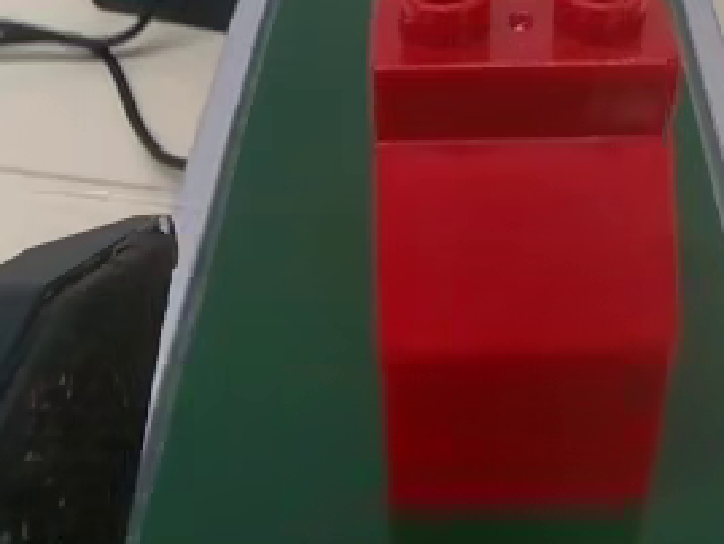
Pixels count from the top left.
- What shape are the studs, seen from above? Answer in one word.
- Round
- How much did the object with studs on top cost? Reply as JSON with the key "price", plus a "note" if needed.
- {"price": null, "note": "The photo doesn't show what it cost, so I can't tell."}
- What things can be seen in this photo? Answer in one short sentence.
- A red toy brick on a green surface with grey edges, a black gripper finger, and a black cable on a pale surface are in view.
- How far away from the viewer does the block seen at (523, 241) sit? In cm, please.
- around 11.9 centimeters
